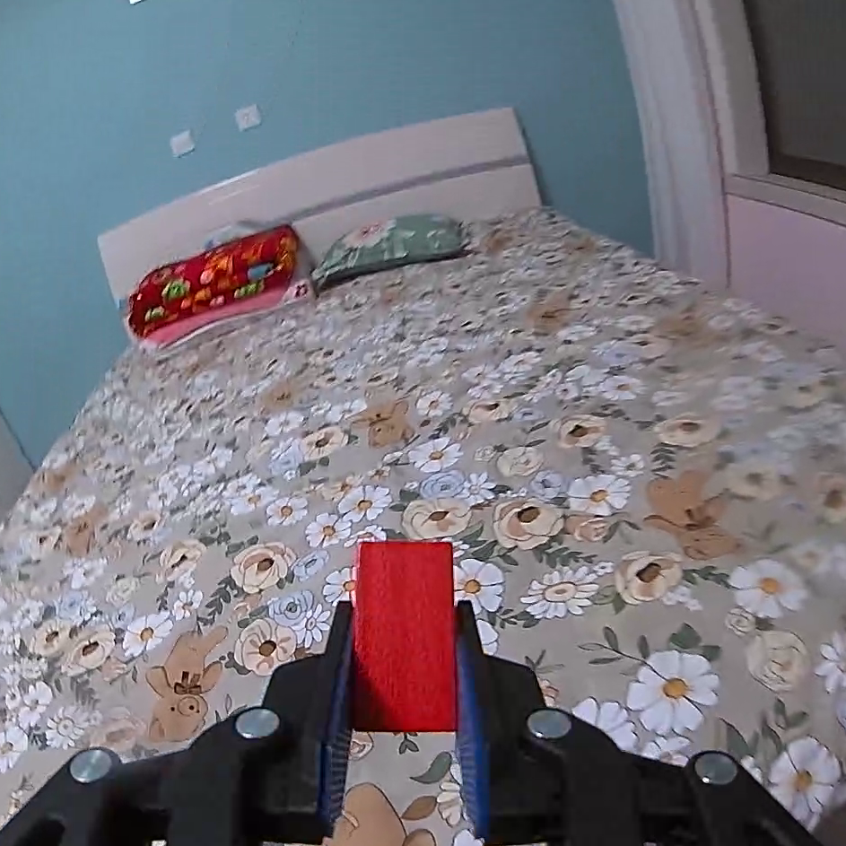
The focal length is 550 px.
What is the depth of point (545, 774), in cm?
7.1
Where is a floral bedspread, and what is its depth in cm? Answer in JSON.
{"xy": [659, 482], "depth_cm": 62.7}
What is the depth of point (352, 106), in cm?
177.7
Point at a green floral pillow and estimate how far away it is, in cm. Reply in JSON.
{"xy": [395, 242], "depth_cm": 174.2}
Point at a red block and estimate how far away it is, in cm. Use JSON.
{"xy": [405, 664], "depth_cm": 10.0}
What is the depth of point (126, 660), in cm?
60.6
